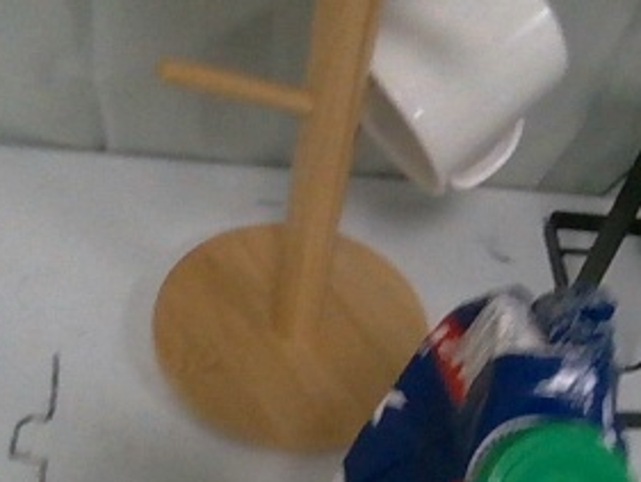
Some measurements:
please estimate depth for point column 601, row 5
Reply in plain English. Its depth is about 40.2 cm.
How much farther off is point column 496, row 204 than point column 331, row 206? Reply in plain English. Roughly 16.0 cm.
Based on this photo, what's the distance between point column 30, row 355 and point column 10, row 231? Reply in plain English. approx 7.4 cm
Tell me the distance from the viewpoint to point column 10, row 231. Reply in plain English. Its depth is about 44.9 cm.
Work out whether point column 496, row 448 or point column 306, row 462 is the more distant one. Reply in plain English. That would be point column 306, row 462.
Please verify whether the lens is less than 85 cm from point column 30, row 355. Yes.
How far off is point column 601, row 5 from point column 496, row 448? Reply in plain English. Approximately 29.1 cm.
